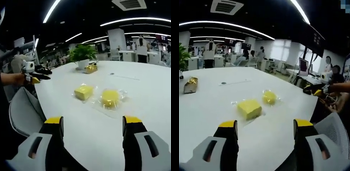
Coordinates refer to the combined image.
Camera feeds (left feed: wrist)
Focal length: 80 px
**Question:** Could you tell me how far apart the round block near column 110, row 97 and the square block near column 83, row 92 really are in inches? A rough figure will do. Just the number.
**Answer:** 5

**Question:** How far from the camera would you say the round block near column 110, row 97 is in inches? A rough figure will do. Just the number.
**Answer:** 12

**Question:** Tell me how far into the scene the square block near column 83, row 92 sits, measured from the camera. Report lengths in inches. A rough figure will do. Just the number.
**Answer:** 15

